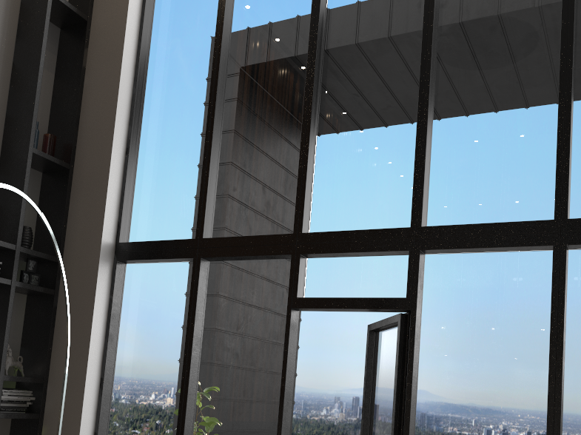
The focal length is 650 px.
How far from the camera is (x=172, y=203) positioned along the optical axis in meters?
5.40

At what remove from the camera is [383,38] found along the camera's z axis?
4.91 m

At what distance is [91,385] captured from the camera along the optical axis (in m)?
5.04

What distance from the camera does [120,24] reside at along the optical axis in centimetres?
584

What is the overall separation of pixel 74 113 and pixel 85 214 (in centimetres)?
93

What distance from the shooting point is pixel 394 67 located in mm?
4807

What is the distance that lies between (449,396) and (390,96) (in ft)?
6.93

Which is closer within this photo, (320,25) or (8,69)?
(320,25)

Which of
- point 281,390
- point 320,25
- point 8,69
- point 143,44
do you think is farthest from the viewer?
point 143,44

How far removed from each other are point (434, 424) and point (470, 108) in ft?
6.78

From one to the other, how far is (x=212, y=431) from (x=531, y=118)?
9.97 feet

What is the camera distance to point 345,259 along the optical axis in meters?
4.56

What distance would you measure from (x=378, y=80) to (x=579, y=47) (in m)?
1.28

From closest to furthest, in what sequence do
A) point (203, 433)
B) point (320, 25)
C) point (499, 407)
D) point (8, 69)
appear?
point (499, 407)
point (203, 433)
point (320, 25)
point (8, 69)

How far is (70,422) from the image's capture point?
16.2ft

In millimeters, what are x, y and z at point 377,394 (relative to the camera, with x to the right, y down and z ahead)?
(646, 1295, 4655)

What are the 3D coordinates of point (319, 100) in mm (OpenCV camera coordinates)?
(211, -853, 5045)

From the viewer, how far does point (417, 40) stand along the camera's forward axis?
478 centimetres

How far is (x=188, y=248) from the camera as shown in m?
5.08

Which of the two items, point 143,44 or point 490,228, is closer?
point 490,228

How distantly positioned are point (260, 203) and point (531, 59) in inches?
80.6

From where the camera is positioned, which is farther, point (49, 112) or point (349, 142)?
point (49, 112)

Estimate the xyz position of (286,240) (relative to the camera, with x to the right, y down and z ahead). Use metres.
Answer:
(-0.03, 0.16, 4.70)
